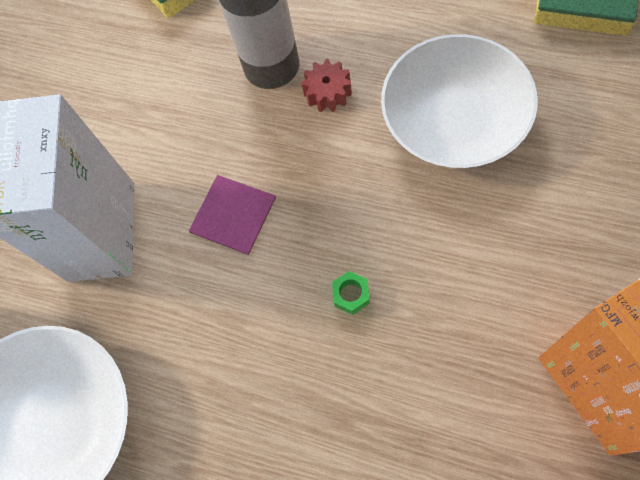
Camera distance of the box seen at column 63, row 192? 0.511 m.
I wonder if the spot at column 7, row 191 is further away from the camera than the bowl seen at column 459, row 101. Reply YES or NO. NO.
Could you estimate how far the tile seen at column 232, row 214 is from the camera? 0.651 m.
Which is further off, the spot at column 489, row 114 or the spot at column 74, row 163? The spot at column 489, row 114.
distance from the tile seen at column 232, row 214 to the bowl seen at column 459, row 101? 0.250 m.
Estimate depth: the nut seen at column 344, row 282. 0.608 m.
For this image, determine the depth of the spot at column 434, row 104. 0.672 m.
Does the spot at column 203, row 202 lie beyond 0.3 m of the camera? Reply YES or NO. YES.
